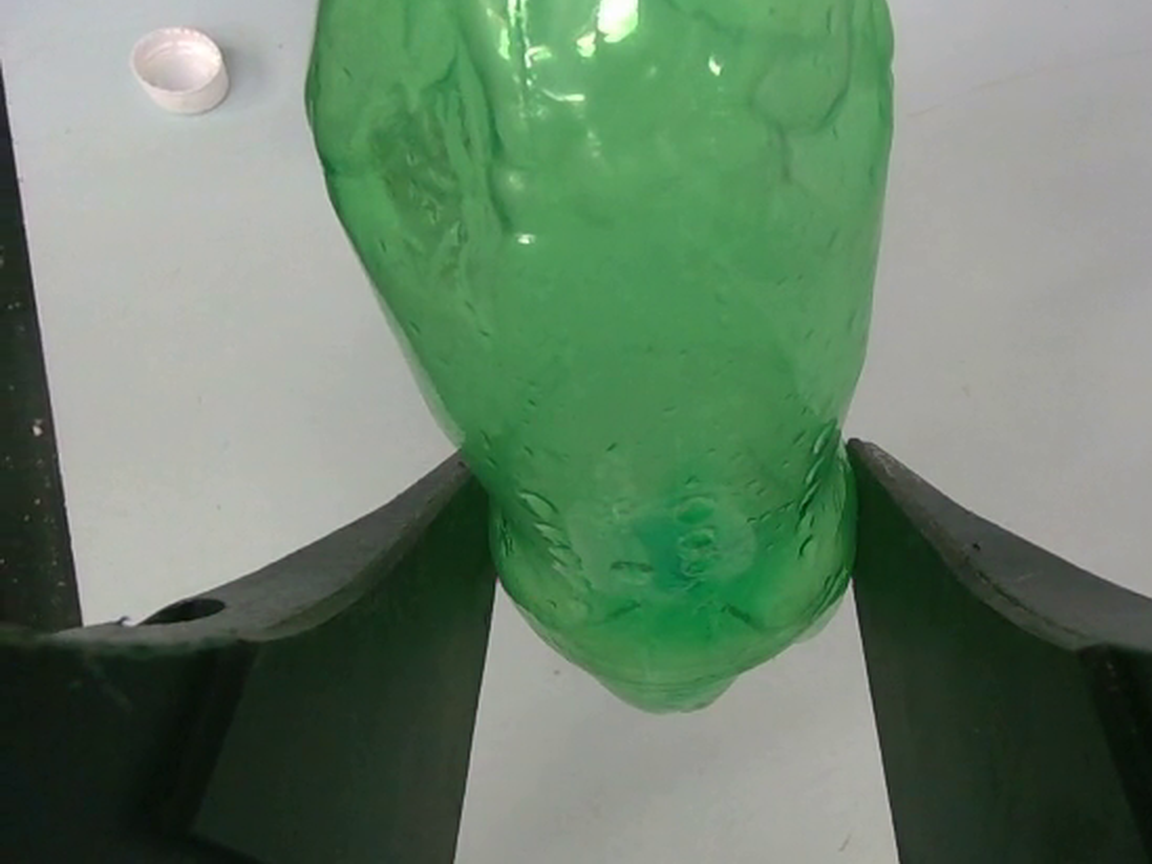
To place the green bottle at the white cap at <179, 68>, which direction across the image would it travel, left or right?
left
Does the white cap at <179, 68> have a width smaller than 0.015 m?
No
With the green bottle as the destination, does the white cap at <179, 68> travel closer to the camera or farther from the camera?
closer
